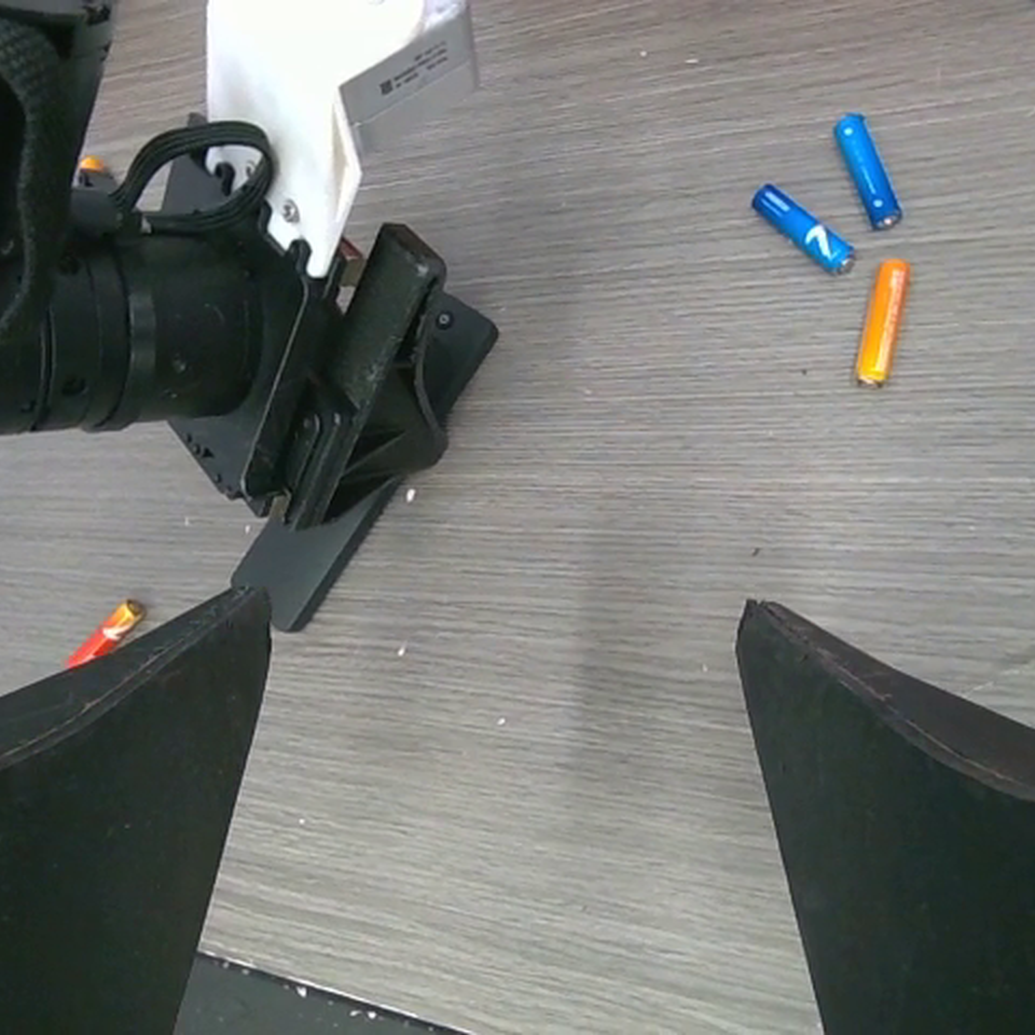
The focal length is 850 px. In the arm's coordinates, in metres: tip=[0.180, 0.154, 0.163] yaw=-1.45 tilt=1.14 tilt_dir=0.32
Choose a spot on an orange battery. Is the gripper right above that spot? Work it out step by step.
Orange battery: pixel (893, 274)
Spot straight below the gripper: (684, 663)
Error right in the image ≈ 0.077 m
Error up in the image ≈ 0.125 m
Image right, in the arm's axes = (cos(yaw), sin(yaw)) = (cos(-1.45), sin(-1.45)) = (0.121, -0.993)
Image up, in the arm's axes = (-sin(yaw), cos(yaw)) = (0.993, 0.121)
Move = error right * image right + error up * image up = 0.077 * (0.121, -0.993) + 0.125 * (0.993, 0.121) = (0.133, -0.061) m
New position = tip + move = (0.180, 0.154) + (0.133, -0.061) = (0.313, 0.093) m
Distance to move = sqrt(0.133^2 + (-0.061)^2) = 0.146 m
Lined up (within 0.02 m)? 0.146 >= 0.02, so no
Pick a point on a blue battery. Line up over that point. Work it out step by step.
Blue battery: pixel (850, 130)
Spot straight below the gripper: (684, 663)
Error right in the image ≈ 0.067 m
Error up in the image ≈ 0.181 m
Image right, in the arm's axes = (cos(yaw), sin(yaw)) = (cos(-1.45), sin(-1.45)) = (0.121, -0.993)
Image up, in the arm's axes = (-sin(yaw), cos(yaw)) = (0.993, 0.121)
Move = error right * image right + error up * image up = 0.067 * (0.121, -0.993) + 0.181 * (0.993, 0.121) = (0.188, -0.045) m
New position = tip + move = (0.180, 0.154) + (0.188, -0.045) = (0.368, 0.109) m
Distance to move = sqrt(0.188^2 + (-0.045)^2) = 0.193 m
Lined up before the move (within 0.02 m)? 0.193 >= 0.02, so no
